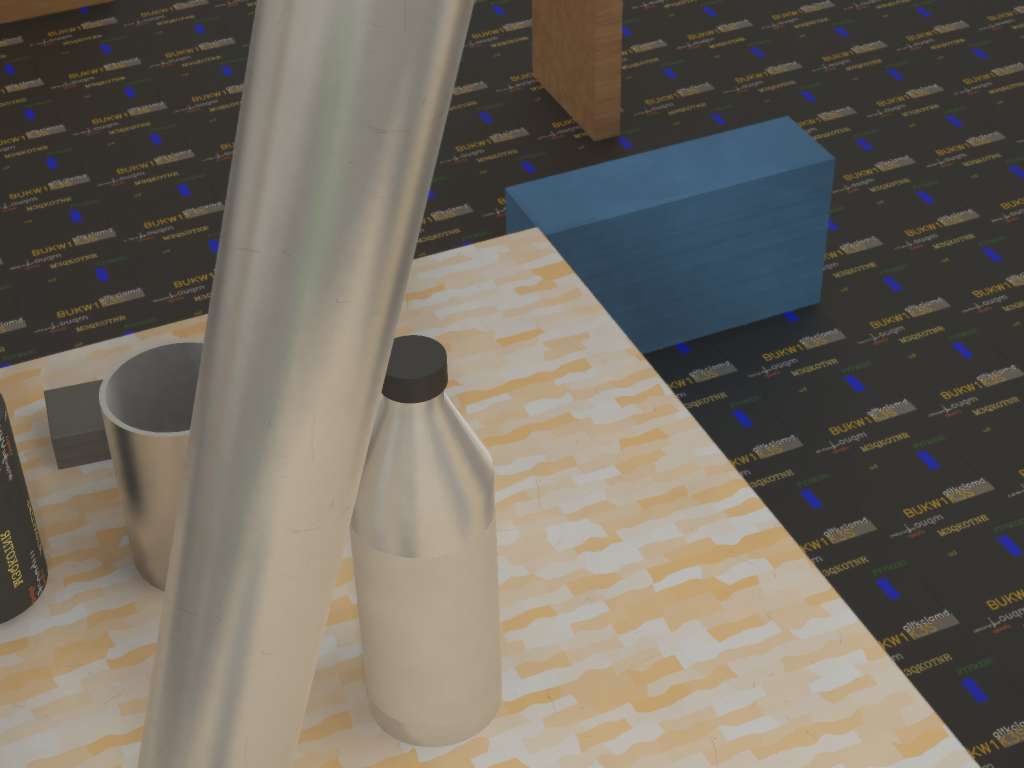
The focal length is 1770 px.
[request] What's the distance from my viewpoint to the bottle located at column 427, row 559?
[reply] From where the picture was taken, the bottle located at column 427, row 559 is about 76.9 cm away.
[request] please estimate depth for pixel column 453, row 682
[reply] From where the picture was taken, pixel column 453, row 682 is about 82.1 cm away.
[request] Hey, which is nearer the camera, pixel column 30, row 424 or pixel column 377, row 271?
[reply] Checking pixel column 30, row 424 against pixel column 377, row 271, the one with less depth is pixel column 377, row 271.
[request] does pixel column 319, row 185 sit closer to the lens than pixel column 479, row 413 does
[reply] yes
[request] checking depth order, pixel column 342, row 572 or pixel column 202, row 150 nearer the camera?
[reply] Out of pixel column 342, row 572 and pixel column 202, row 150, closest to the camera is pixel column 342, row 572.
